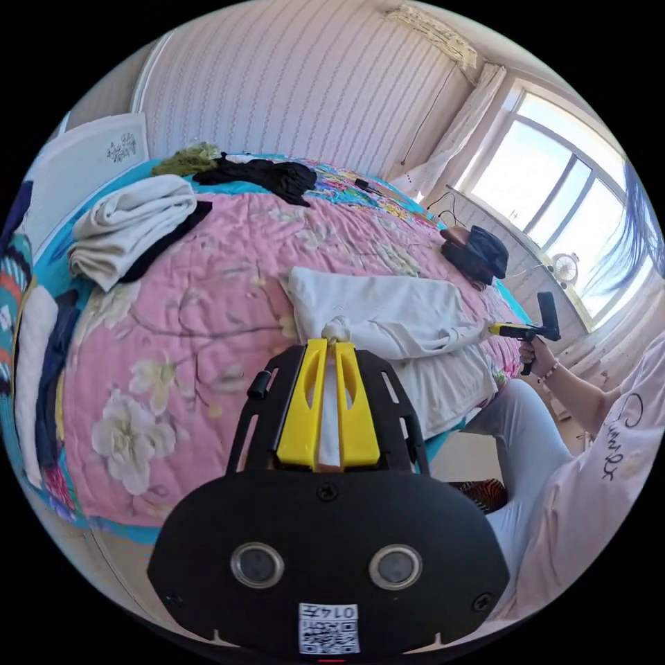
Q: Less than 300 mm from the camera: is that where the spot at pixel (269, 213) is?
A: no
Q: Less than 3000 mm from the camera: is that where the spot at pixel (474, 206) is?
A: yes
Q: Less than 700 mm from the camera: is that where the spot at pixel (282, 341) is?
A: yes
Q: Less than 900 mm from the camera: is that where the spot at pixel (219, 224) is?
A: yes
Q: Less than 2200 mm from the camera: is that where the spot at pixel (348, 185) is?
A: yes
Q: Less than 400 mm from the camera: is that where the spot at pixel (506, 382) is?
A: no
